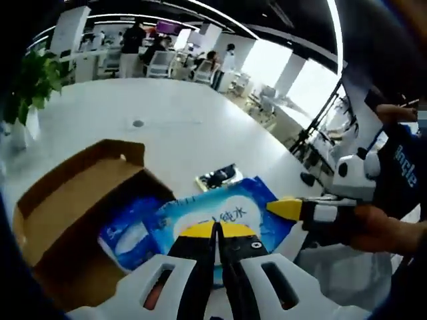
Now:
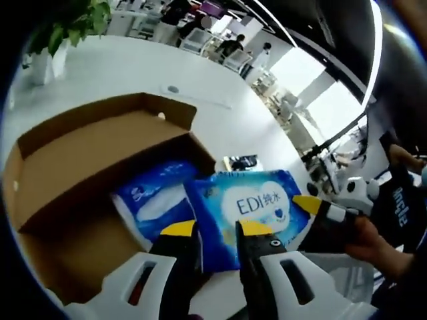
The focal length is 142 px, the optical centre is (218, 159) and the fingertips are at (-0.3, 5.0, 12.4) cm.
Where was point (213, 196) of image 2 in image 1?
[167, 226]
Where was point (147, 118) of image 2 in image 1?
[112, 162]
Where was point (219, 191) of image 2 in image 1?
[171, 221]
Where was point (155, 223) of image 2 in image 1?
[131, 254]
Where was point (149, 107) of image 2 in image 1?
[111, 152]
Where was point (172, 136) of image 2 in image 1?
[128, 176]
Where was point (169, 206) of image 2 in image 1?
[142, 236]
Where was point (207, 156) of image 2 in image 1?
[163, 187]
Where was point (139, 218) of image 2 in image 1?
[117, 252]
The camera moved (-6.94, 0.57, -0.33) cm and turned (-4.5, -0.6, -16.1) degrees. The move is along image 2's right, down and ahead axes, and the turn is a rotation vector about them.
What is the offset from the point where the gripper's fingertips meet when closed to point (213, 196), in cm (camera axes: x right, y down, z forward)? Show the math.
In image 1: (167, 226)
Lens distortion: too large to triangulate
Estimated depth ≈ 13.4 cm
Right of the camera = (x − centre x) × depth / focal length = (213 − 218) × 13.4 / 142 = -0.5 cm
Down from the camera = (y − centre y) × depth / focal length = (196 − 159) × 13.4 / 142 = 3.5 cm
Offset = (right, down, depth) − fingertips = (-0.5, 3.5, 13.4) − (-0.3, 5.0, 12.4) = (-0.2, -1.5, 1.0) cm
Is that point where the fingertips would close? maybe
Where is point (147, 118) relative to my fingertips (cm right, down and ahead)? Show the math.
In image 1: (112, 162)
Lens distortion: too large to triangulate
Estimated depth ≈ 22.2 cm
Right of the camera ≈ -12.6 cm
Down from the camera ≈ -7.3 cm
Offset = (right, down, depth) − fingertips = (-12.6, -7.3, 22.2) − (-0.3, 5.0, 12.4) = (-12.3, -12.3, 9.8) cm
Is that point where the fingertips would close? no
